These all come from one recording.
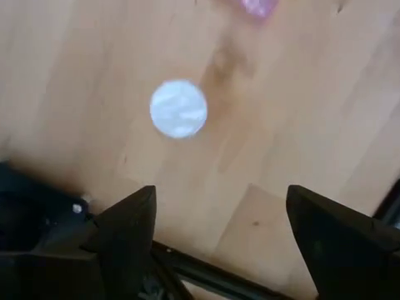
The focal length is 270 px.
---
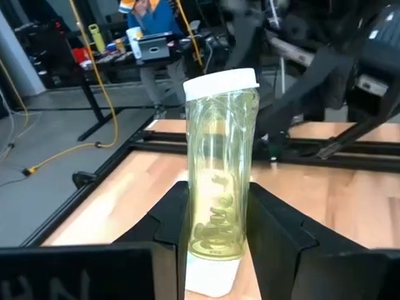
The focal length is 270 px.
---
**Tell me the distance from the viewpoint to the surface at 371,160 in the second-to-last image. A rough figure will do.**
The depth at the surface at 371,160 in the second-to-last image is 0.29 m.

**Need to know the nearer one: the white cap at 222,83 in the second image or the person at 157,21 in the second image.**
Out of the white cap at 222,83 in the second image and the person at 157,21 in the second image, closest to the camera is the white cap.

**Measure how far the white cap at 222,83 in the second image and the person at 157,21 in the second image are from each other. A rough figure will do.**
The 3D distance between the white cap at 222,83 in the second image and the person at 157,21 in the second image comes to 2.73 m.

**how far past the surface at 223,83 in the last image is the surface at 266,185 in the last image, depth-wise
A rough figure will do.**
The surface at 266,185 in the last image is farther from the camera than the surface at 223,83 in the last image by 0.47 m.

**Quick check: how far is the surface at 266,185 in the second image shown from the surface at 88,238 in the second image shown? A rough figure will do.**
distance from the surface at 266,185 in the second image shown to the surface at 88,238 in the second image shown is roughly 0.39 m

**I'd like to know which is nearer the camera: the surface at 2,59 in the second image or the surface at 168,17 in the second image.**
Looking at the surface at 2,59 in the second image and the surface at 168,17 in the second image, what sits nearer the lens is the surface at 168,17 in the second image.

